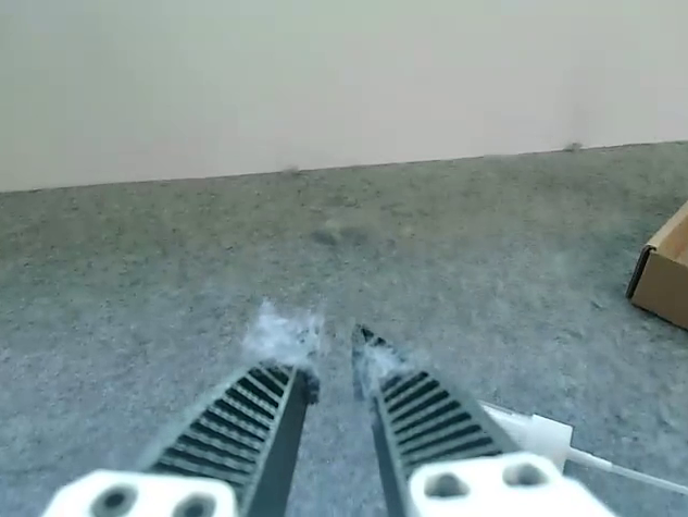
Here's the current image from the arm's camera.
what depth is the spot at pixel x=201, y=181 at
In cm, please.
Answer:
43.6 cm
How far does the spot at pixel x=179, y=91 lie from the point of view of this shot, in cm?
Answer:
40.4 cm
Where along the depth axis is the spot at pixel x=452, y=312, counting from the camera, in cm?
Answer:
29.4 cm
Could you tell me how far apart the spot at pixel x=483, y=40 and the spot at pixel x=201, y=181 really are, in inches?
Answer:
10.4 in
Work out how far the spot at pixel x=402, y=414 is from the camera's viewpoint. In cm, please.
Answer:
9.9 cm
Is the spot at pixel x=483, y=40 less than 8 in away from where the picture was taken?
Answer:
No
